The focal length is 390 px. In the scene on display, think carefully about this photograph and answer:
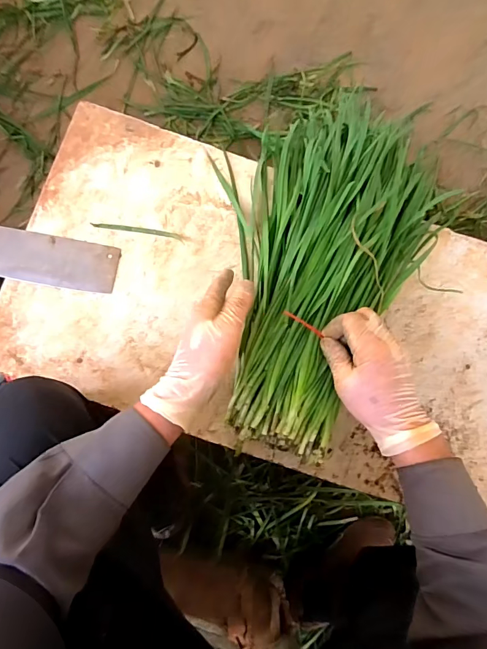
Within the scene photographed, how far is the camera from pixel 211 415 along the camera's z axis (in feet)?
1.69

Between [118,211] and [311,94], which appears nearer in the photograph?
[118,211]

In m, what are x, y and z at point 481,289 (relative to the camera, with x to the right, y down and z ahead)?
(0.341, -0.046, 0.573)

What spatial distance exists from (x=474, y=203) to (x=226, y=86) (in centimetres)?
63.5

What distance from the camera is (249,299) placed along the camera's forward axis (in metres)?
0.41

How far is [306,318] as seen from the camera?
1.498ft

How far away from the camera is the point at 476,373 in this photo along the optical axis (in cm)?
55.0

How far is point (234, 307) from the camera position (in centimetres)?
39.5

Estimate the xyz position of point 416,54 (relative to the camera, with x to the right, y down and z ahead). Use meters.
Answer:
(0.413, -0.635, 1.006)

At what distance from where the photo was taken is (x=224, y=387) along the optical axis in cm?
52.2

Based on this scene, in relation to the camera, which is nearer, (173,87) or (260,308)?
(260,308)

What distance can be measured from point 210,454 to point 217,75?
0.86m

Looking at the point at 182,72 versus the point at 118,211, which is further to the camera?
the point at 182,72

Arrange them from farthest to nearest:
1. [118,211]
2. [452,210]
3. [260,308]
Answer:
[452,210] → [118,211] → [260,308]

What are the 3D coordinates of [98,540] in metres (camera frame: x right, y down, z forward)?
(-0.126, 0.190, 0.325)

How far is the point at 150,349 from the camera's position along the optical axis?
528 millimetres

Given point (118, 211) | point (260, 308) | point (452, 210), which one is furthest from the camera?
point (452, 210)

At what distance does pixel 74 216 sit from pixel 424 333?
20.30 inches

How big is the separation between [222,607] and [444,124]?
1.12 metres

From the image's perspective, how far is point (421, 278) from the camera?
1.871 ft

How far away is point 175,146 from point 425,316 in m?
0.43

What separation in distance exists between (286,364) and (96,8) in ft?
3.29

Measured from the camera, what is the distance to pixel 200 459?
79.6 cm
